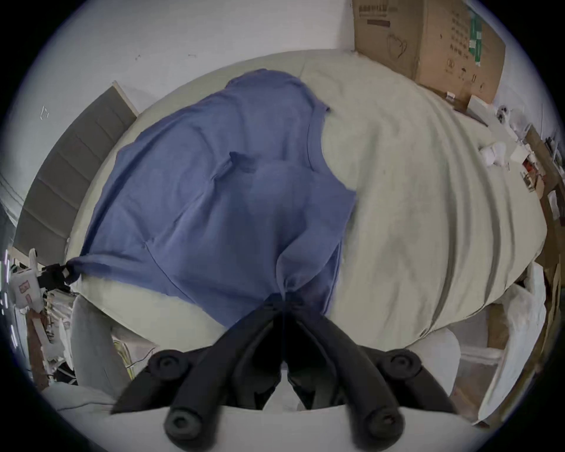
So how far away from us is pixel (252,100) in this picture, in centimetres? 27.3cm
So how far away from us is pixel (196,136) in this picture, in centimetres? 25.6cm
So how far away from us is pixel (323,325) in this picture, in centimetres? 7.2cm
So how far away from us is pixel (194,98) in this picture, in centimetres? 40.2cm
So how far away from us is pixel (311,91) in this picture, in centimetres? 26.2cm
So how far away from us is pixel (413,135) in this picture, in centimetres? 18.0cm
